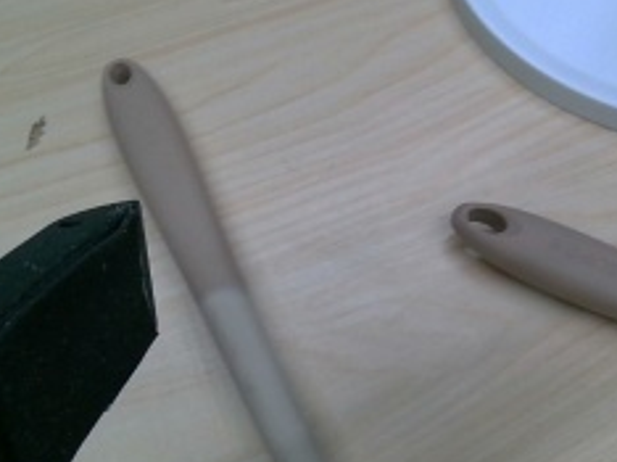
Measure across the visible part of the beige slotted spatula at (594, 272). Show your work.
Real size ≈ 2.2 cm
Endpoints: (580, 308), (605, 245)
Size in pixels = √((605 - 580)² + (308 - 245)²) = 68 px
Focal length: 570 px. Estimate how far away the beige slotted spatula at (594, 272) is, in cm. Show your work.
Depth = focal length × real size / size in pixels = 570 × 2.2 / 68 = 18.4 cm
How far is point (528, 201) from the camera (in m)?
0.212
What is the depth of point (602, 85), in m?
0.226
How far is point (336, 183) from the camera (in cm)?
21.5
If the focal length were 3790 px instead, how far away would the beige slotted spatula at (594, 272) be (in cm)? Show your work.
Depth = focal length × real size / size in pixels = 3790 × 2.2 / 68 = 122.6 cm
